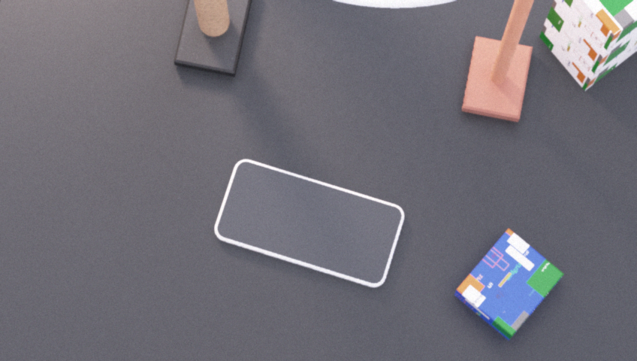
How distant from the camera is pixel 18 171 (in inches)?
62.59

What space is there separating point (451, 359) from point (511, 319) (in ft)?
0.216

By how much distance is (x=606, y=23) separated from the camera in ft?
4.748

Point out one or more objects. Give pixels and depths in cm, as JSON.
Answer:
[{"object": "box", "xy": [508, 284], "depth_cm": 153.7}]

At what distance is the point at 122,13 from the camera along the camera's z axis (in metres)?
1.623

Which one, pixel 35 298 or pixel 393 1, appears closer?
pixel 393 1

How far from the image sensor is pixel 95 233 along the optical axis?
5.175 ft

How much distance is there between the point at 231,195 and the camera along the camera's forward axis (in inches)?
62.06

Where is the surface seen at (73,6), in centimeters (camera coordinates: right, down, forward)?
(-22.3, -15.9, 162.4)

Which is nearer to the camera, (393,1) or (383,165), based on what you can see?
(393,1)

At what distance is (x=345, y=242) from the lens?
1.567 meters

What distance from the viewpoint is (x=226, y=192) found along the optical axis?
1.578 m

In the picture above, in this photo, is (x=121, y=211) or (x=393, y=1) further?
(x=121, y=211)

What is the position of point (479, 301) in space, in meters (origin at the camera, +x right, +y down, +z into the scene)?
(0.139, 0.104, 1.534)

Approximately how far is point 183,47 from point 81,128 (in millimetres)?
117

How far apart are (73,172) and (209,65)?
0.156 meters

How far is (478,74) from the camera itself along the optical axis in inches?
62.75

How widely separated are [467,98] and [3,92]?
41.8 centimetres
